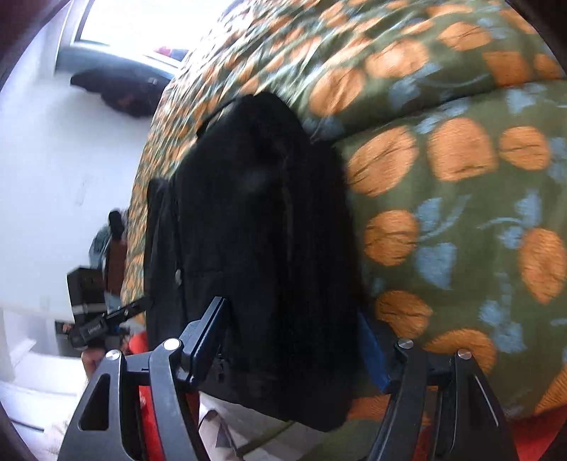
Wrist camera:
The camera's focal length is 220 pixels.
Prompt: camera to the point at (255,220) longer than camera to point (110,277)?
Response: no

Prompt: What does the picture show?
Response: A dark fabric item, possibly a bag, lies on patterned green and orange bedding in front of a gripper's black fingers.

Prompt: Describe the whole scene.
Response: A tilted, wide-angle view shows a green cover with orange and blue shapes, with a dark, soft item that looks like a bag lying on it. Two black gripper fingers reach in from the bottom edge. On the left, there is a pale floor or wall area and a hand near a black device.

Prompt: What's the depth of point (433,306) in this frame? In centimetres, please.
Response: about 7.5 centimetres

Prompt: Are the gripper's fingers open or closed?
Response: Open

Prompt: how far away is point (433,306) from the point at (255,220)
In centimetres, please.
Response: about 9.2 centimetres

